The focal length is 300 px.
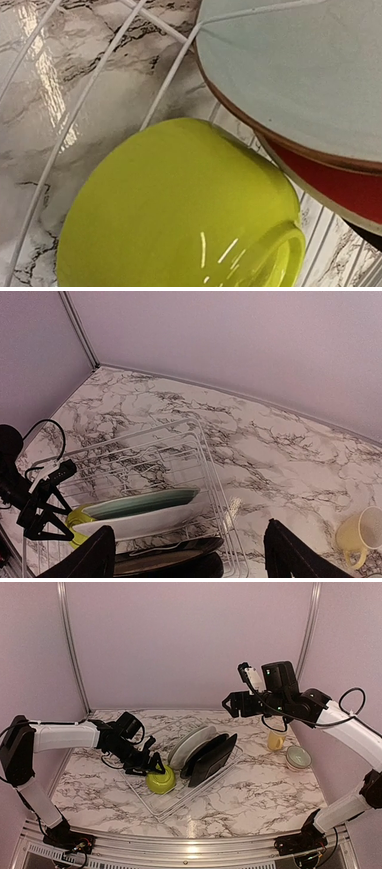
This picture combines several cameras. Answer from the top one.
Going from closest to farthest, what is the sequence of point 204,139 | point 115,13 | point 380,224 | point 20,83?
point 380,224, point 204,139, point 20,83, point 115,13

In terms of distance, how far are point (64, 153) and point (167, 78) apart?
0.067m

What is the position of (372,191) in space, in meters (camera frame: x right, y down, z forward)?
(0.060, 0.015, 0.085)

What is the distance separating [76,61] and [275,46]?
3.59 inches

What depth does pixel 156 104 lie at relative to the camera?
15.7 cm

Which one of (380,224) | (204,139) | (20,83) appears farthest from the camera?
(20,83)

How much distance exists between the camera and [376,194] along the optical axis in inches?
3.29

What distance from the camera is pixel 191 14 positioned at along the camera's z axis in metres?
0.164

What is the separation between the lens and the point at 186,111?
6.51 inches

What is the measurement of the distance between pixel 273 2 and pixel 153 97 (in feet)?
0.255

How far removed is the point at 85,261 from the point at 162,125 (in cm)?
5.5

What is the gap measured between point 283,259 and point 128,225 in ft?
0.220

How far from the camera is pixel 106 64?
142 mm

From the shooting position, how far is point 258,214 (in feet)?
0.284

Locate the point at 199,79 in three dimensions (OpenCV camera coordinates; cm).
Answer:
(0.5, -3.7, 16.9)

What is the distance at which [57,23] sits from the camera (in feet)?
0.421

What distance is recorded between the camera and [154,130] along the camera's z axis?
4.18 inches

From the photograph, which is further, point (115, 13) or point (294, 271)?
point (115, 13)

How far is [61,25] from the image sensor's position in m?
0.130

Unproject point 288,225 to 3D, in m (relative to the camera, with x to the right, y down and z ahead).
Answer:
(0.033, 0.027, 0.093)

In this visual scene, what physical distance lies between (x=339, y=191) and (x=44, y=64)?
136 mm

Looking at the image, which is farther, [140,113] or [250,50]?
[140,113]
